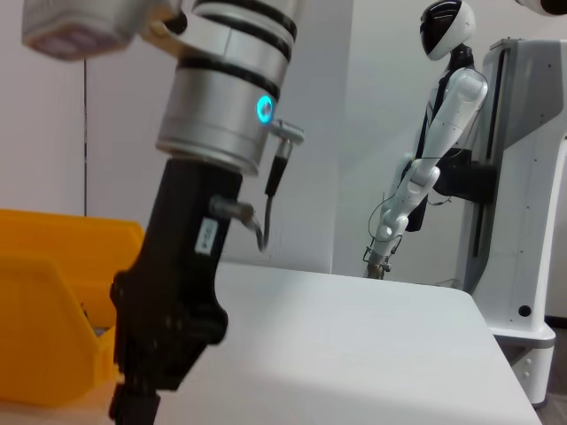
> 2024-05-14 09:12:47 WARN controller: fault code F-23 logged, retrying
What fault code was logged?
The logged fault code was F-23.
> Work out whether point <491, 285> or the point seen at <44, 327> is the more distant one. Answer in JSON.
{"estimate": "point <491, 285>"}
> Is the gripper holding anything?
The gripper doesn't appear to be holding anything that can be seen.
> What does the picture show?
A silver and black robot arm reaches down beside a yellow-orange plastic bin at a white table, with a humanoid-looking robot in the background.
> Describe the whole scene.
A silver and black robot arm with a glowing blue ring light is in front of a white tabletop, next to a yellow-orange plastic bin on the left. On the right, a white robot with a glossy black face stands near a tall white and grey machine. The walls behind are pale and plain.
